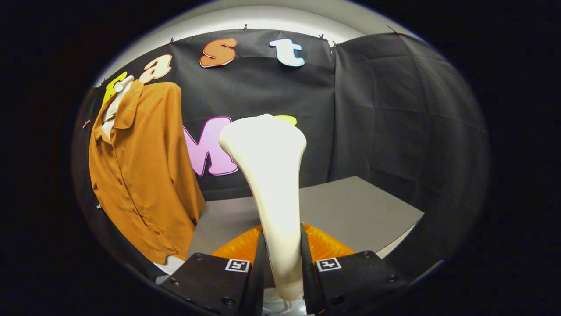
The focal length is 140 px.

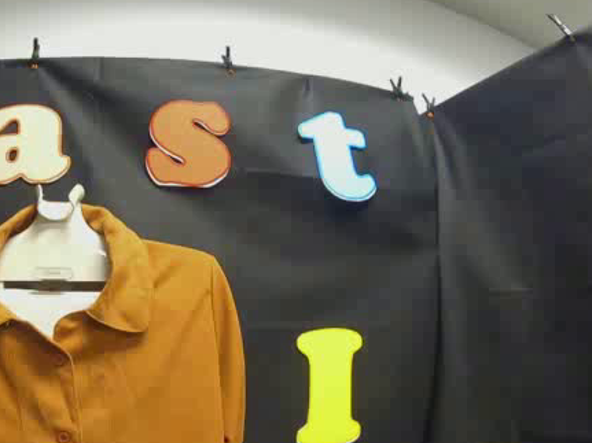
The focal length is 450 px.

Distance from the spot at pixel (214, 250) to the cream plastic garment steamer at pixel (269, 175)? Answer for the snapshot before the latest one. 23.0 cm
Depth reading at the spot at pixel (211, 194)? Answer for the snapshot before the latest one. 70.2 cm
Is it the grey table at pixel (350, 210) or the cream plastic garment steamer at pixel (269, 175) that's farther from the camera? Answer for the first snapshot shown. the grey table
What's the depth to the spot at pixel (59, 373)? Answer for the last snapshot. 38.8 cm
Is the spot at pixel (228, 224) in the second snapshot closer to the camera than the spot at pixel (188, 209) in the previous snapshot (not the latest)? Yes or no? no
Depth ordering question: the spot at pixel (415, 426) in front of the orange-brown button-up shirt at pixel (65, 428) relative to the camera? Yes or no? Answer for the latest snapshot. no
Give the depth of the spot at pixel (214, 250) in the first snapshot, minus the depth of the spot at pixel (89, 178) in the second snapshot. -69.7 cm
